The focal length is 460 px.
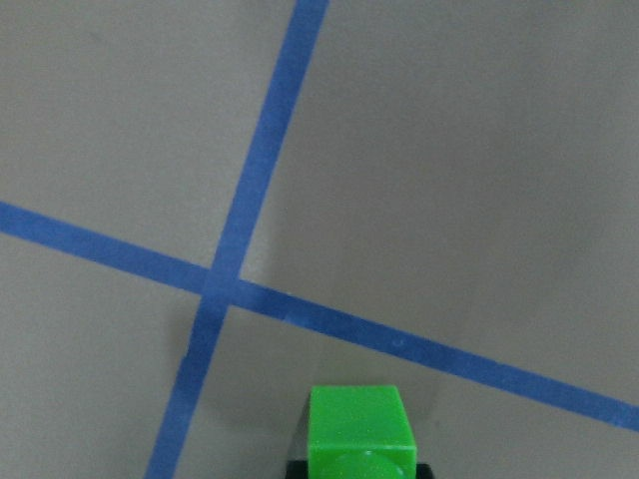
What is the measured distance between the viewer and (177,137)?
15.3cm

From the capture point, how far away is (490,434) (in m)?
0.176

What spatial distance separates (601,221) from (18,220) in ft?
0.667

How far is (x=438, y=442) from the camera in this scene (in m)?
0.175

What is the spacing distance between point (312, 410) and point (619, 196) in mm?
133

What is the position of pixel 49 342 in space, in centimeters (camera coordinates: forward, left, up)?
(16.0, 9.4, -3.6)

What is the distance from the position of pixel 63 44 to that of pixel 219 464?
0.506ft

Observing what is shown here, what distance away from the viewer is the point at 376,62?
0.153 m

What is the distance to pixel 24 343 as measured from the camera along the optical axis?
16.0 centimetres

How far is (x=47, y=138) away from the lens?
0.151m

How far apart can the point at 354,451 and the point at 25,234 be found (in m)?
0.128

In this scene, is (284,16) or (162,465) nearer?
(284,16)

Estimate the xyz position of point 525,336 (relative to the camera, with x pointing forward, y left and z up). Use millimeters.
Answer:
(171, -76, -37)

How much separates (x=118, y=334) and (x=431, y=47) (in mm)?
145

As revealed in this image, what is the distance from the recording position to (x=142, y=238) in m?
0.158

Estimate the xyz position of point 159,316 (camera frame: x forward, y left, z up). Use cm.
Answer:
(16.1, 5.6, -2.7)

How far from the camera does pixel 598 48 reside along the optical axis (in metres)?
0.157

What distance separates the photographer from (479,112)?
0.158 m

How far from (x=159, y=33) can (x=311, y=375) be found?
4.99 inches
